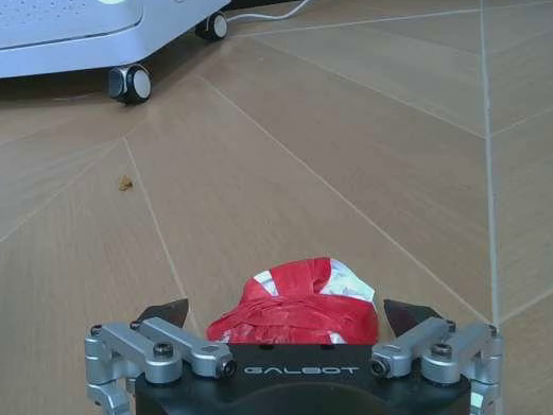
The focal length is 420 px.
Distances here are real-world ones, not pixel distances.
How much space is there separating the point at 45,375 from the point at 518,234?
1.009 feet

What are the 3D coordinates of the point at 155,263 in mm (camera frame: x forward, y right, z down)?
(310, -91, 42)

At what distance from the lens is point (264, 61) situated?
2.129 ft

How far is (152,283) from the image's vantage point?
29.3 cm

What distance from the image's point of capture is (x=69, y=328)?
274 millimetres

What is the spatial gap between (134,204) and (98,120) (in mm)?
260

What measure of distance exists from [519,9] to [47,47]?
0.69m

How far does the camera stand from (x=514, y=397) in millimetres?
189

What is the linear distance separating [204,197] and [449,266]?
21.0cm

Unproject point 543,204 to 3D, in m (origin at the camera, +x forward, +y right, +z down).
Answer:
(0.283, 0.181, -0.002)

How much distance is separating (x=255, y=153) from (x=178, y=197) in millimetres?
91

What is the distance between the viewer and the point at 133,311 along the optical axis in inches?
10.85

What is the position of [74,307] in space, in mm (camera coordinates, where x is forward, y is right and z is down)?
(289, -143, 71)

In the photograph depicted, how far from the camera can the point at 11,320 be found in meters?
0.29

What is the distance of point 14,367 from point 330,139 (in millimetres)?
316

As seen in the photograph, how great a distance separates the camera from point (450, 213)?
0.29 meters

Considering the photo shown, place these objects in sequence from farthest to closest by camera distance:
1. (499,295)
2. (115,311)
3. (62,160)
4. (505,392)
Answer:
1. (62,160)
2. (115,311)
3. (499,295)
4. (505,392)

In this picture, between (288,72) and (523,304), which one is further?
(288,72)

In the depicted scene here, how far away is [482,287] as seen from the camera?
240 millimetres

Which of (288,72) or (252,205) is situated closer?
(252,205)

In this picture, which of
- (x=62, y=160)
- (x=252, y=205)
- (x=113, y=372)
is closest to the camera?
(x=113, y=372)

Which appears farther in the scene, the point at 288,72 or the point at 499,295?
the point at 288,72

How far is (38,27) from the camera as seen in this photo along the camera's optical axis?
0.57 metres
